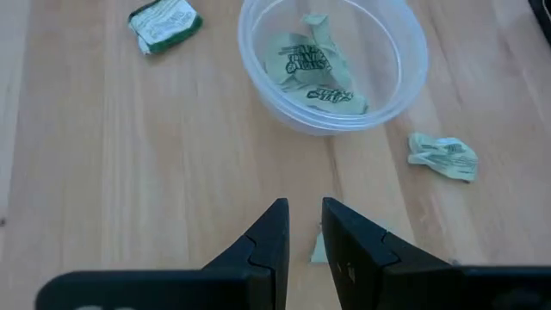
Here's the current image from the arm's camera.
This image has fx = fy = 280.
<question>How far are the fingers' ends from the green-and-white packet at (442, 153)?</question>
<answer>0.132 m</answer>
